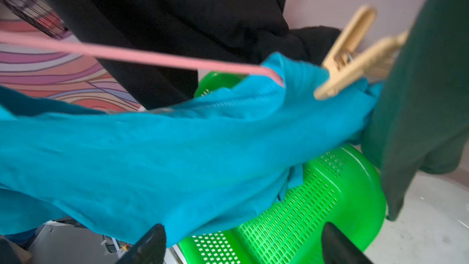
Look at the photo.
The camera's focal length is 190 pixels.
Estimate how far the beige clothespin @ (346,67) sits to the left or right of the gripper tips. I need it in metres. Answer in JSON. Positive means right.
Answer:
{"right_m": 0.066}
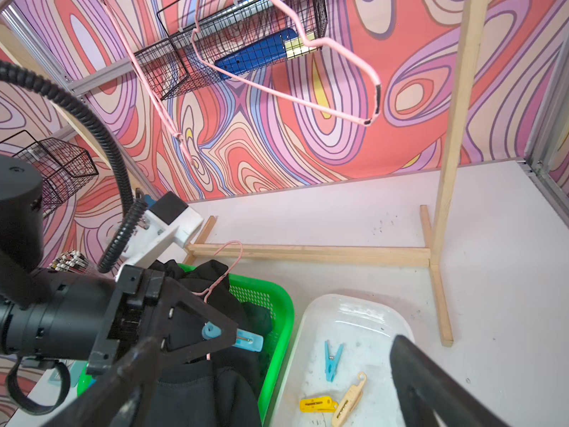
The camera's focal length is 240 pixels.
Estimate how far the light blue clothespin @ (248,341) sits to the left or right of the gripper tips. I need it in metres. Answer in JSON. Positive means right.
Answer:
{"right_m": -0.028}
